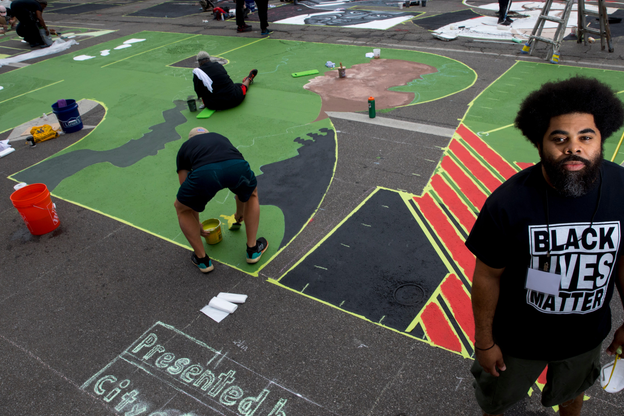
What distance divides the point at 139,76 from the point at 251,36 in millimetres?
4352

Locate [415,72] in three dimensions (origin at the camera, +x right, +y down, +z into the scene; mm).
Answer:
(2376, -3096, 9603)

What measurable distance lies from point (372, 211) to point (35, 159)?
5.97m

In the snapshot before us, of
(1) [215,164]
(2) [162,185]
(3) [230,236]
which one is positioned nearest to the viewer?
(1) [215,164]

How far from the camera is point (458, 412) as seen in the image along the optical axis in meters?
3.00

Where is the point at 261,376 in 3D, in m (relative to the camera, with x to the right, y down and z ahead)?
(-0.40, 1.36, 3.47)

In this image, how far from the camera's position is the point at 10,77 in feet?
39.5

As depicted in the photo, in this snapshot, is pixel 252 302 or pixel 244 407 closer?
pixel 244 407

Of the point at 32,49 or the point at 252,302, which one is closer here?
the point at 252,302

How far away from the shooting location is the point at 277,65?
432 inches

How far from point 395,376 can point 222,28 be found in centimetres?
1474

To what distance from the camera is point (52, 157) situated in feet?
24.8

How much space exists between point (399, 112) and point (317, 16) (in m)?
9.56

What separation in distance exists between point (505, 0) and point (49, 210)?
12.5 metres

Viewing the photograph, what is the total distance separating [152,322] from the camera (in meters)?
4.10

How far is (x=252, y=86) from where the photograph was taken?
969 centimetres

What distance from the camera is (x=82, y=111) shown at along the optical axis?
30.4 feet

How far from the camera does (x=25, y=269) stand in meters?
5.00

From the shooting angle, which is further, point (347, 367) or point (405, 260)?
point (405, 260)

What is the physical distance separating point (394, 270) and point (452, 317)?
0.78 metres

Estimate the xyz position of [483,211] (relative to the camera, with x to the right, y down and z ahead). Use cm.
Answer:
(82, 2, 197)

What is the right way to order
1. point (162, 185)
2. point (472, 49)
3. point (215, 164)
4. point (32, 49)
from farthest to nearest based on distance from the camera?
1. point (32, 49)
2. point (472, 49)
3. point (162, 185)
4. point (215, 164)

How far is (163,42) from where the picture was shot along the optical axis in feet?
45.7
